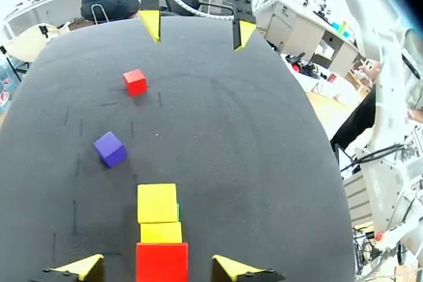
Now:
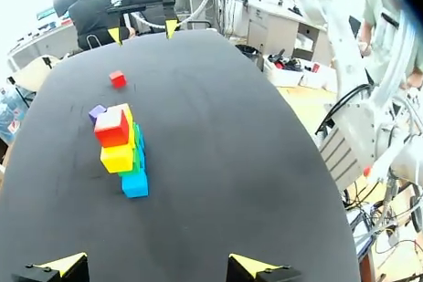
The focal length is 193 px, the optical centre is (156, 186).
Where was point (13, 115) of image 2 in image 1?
[2, 86]
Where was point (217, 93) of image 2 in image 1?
[270, 135]
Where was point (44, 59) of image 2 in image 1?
[41, 28]
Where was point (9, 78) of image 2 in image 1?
[0, 47]
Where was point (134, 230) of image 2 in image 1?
out of view
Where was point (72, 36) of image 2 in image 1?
[76, 3]
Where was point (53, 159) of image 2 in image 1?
[45, 206]
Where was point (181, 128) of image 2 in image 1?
[227, 191]
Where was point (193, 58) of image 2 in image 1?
[236, 67]
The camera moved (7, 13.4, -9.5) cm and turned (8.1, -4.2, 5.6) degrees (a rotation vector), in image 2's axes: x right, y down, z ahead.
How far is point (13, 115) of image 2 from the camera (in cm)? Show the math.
Same point in image 1: (2, 86)
Lens distortion: too large to triangulate
Depth ≈ 155.5 cm
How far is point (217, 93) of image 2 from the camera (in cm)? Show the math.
Same point in image 1: (270, 135)
Lens distortion: too large to triangulate
Depth ≈ 36.4 cm
